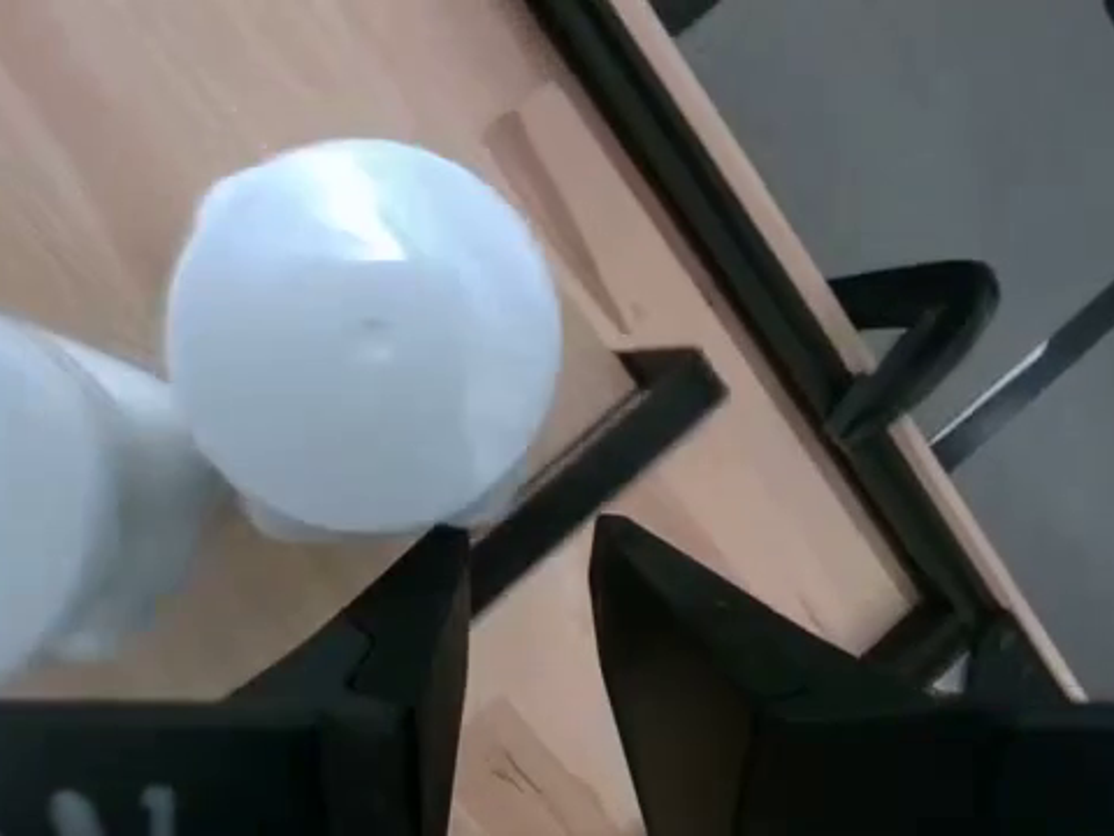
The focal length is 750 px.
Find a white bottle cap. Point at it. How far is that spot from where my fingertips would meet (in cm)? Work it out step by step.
Where the fingertips would meet: pixel (532, 551), depth ~ 10.9 cm
White bottle cap: pixel (363, 344), depth ~ 7.9 cm
Forward = object depth - fingertip depth = 7.9 - 10.9 = -3.0 cm
Right of the fingertips ~ -2.1 cm
Down from the fingertips ~ -2.7 cm
Distance = sqrt(forward**2 + right**2 + down**2) = sqrt((-3.0)**2 + (-2.1)**2 + (-2.7)**2) = 4.5 cm
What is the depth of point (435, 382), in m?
0.080
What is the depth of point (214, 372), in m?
0.079
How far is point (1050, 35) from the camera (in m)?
1.236
